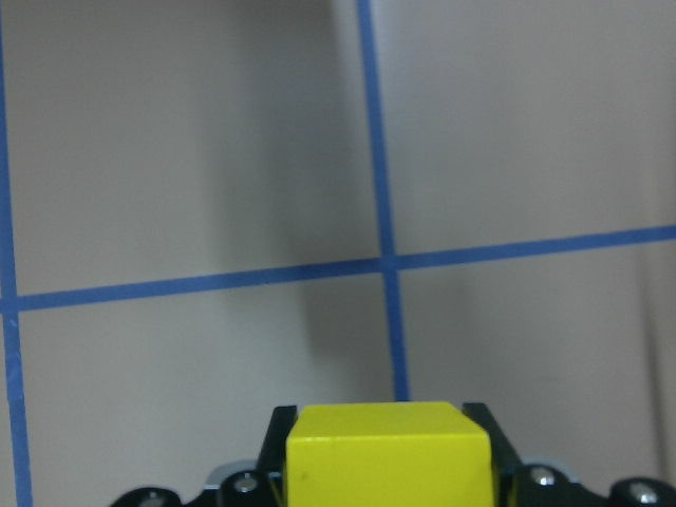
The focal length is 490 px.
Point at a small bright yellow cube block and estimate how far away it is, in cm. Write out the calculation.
Location: (362, 454)
Opposite edges: (286, 454), (490, 454)
Size in the image = 490 - 286 = 204 px
Actual size ~ 5.3 cm
Distance = focal length * actual size / size in the image = 490 * 5.3 / 204 = 12.7 cm
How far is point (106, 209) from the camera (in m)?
0.313
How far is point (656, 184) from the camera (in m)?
0.326
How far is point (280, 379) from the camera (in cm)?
31.0
